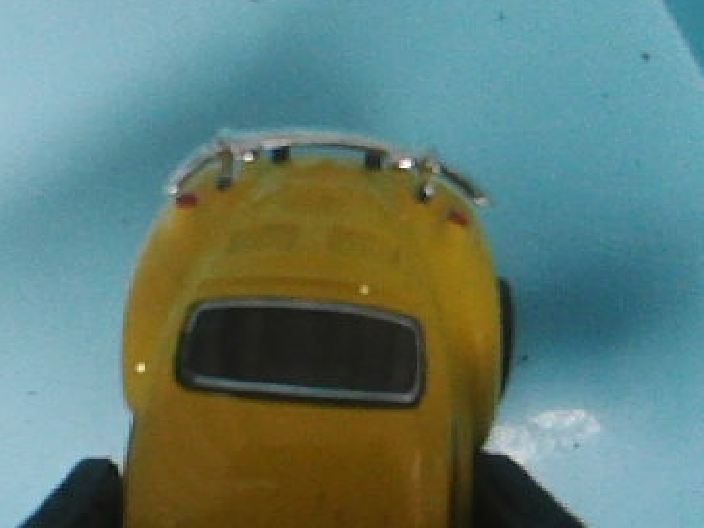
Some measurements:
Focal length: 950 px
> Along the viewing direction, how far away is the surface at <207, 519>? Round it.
It's 9 centimeters away.
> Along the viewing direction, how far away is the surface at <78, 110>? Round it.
It's 19 centimeters away.
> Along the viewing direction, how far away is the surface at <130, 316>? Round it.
It's 11 centimeters away.
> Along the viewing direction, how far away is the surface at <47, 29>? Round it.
It's 19 centimeters away.
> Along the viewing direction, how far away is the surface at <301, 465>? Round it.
It's 9 centimeters away.
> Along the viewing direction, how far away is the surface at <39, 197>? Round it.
It's 19 centimeters away.
